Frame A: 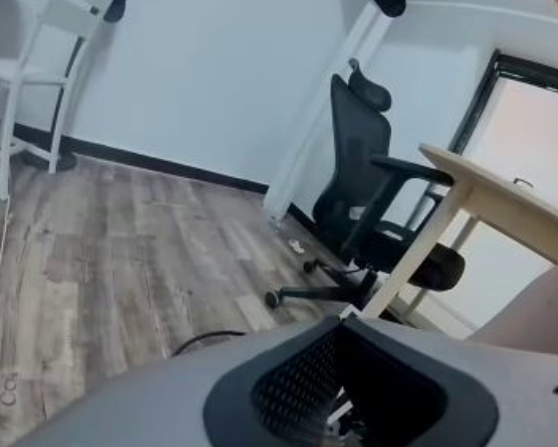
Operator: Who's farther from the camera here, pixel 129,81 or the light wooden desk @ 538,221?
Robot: Pixel 129,81
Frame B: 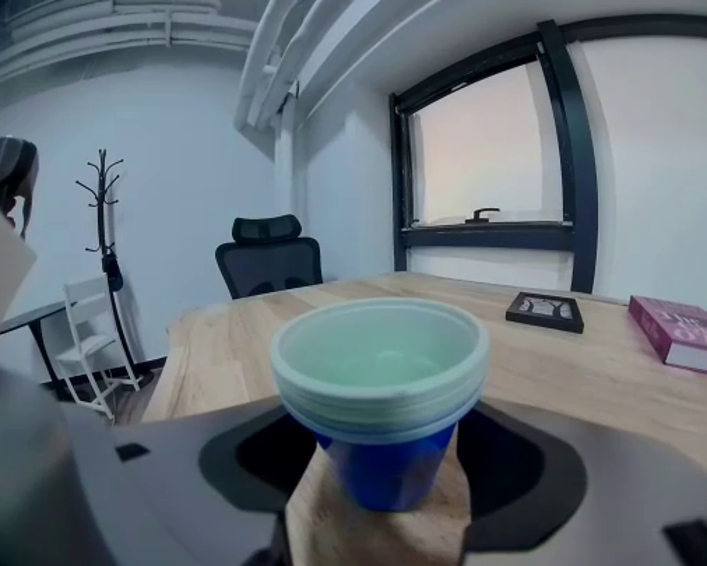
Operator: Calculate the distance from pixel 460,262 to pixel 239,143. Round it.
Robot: 80 inches
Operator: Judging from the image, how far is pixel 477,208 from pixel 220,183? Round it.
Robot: 76 inches
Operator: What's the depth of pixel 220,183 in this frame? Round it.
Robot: 62 inches
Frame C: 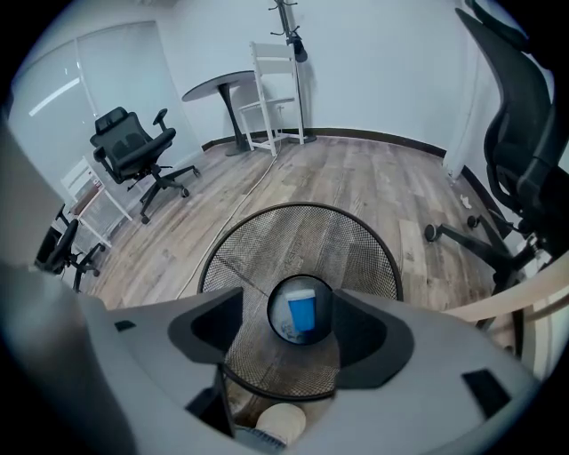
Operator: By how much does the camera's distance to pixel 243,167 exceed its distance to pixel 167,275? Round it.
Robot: 22 inches
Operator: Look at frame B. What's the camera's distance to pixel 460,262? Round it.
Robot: 37 inches
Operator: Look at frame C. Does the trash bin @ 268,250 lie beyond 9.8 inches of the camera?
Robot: Yes
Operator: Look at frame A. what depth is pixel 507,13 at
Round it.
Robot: 27 inches
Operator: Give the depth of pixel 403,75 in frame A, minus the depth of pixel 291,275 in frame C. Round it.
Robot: 34 inches
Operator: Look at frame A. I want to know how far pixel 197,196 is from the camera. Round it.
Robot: 61 inches
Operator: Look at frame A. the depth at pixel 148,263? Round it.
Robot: 34 inches
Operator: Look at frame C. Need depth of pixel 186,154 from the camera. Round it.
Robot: 65 inches
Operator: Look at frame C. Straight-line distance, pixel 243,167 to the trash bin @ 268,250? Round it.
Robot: 31 inches
